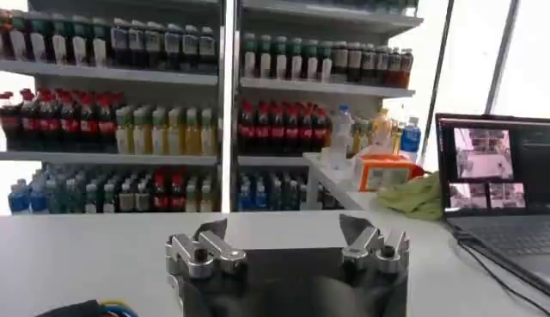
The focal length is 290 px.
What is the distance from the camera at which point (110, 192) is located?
1278mm

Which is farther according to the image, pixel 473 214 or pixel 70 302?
pixel 473 214

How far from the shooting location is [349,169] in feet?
3.352

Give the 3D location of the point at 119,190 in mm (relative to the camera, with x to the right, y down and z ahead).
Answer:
(-742, 126, 1316)

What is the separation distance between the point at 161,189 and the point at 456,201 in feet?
3.793

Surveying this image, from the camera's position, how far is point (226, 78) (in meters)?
1.135

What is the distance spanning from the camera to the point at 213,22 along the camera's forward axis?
1476 mm

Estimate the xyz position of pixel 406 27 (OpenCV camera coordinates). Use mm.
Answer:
(650, -684, 1426)

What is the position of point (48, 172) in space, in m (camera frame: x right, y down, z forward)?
(-1.111, 0.043, 1.359)

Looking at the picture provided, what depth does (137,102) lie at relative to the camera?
1.506 metres

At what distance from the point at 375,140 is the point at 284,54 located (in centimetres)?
58.8

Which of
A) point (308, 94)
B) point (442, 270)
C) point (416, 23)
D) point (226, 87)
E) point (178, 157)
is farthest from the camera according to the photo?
point (308, 94)

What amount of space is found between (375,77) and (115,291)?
4.577 ft

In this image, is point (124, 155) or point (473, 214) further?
point (124, 155)

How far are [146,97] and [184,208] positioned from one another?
645 mm

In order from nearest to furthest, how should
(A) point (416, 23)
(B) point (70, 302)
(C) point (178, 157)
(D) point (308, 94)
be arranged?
(B) point (70, 302) → (C) point (178, 157) → (A) point (416, 23) → (D) point (308, 94)

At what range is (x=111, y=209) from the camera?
1285mm

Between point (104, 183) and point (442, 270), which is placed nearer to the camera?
point (442, 270)

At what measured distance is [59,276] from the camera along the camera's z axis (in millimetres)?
381

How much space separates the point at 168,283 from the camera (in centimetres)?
38.4

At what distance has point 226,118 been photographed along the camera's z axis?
1.171 meters

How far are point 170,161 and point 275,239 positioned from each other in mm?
905

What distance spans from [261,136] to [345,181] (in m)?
0.568
